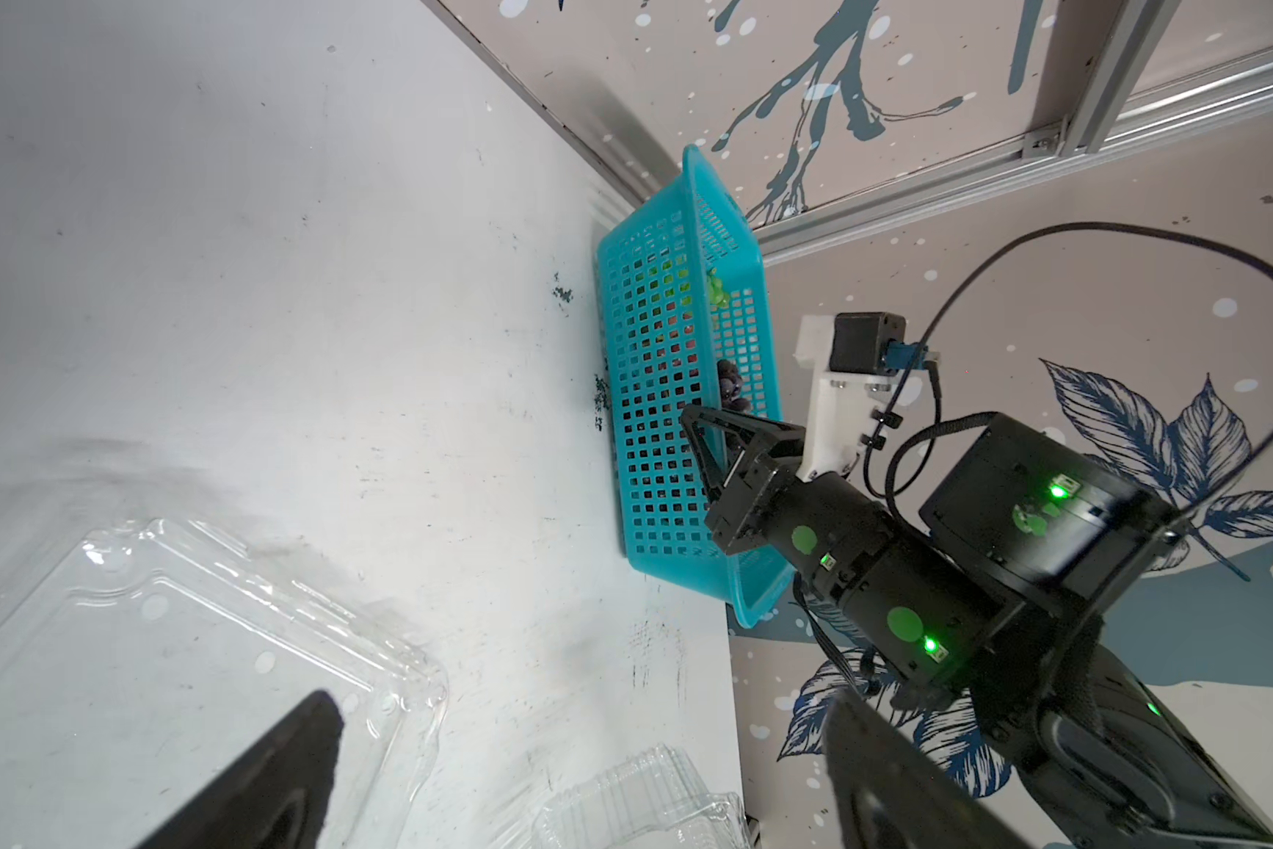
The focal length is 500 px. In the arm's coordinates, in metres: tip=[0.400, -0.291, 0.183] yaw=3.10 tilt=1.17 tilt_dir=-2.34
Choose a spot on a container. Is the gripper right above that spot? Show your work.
Container: pixel (147, 656)
Spot straight below the gripper: (196, 655)
Offset right in the image ≈ -0.014 m
Offset up in the image ≈ 0.000 m
Image right, in the arm's axes = (cos(yaw), sin(yaw)) = (cos(3.10), sin(3.10)) = (-0.999, 0.042)
Image up, in the arm's axes = (-sin(yaw), cos(yaw)) = (-0.042, -0.999)
Move = offset right × image right + offset up × image up = -0.014 × (-0.999, 0.042) + 0.000 × (-0.042, -0.999) = (0.014, -0.001) m
Goal = tip + move = (0.400, -0.291) + (0.014, -0.001) = (0.414, -0.292) m
Length of the move = √(0.014² + (-0.001)²) = 0.014 m
Lined up (within 0.02 m)? 0.014 < 0.02, so yes
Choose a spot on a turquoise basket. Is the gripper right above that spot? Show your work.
Turquoise basket: pixel (671, 335)
Spot straight below the gripper: (196, 655)
Offset right in the image ≈ 0.263 m
Offset up in the image ≈ 0.208 m
Image right, in the arm's axes = (cos(yaw), sin(yaw)) = (cos(3.10), sin(3.10)) = (-0.999, 0.042)
Image up, in the arm's axes = (-sin(yaw), cos(yaw)) = (-0.042, -0.999)
Move = offset right × image right + offset up × image up = 0.263 × (-0.999, 0.042) + 0.208 × (-0.042, -0.999) = (-0.271, -0.197) m
Goal = tip + move = (0.400, -0.291) + (-0.271, -0.197) = (0.129, -0.488) m
Length of the move = √((-0.271)² + (-0.197)²) = 0.335 m
Lined up (within 0.02 m)? 0.335 ≥ 0.02, so no
